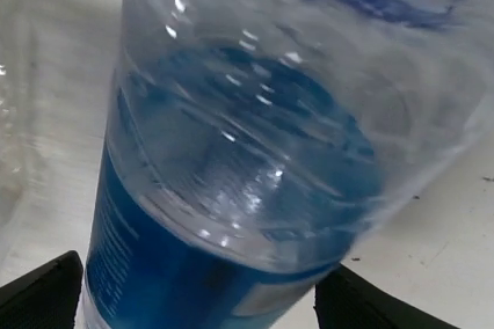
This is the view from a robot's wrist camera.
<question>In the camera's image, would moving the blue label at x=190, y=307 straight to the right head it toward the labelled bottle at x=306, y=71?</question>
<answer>yes</answer>
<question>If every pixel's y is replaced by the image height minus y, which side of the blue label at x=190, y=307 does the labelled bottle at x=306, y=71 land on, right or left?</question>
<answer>right</answer>
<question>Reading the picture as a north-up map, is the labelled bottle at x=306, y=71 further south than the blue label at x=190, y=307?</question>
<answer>no</answer>
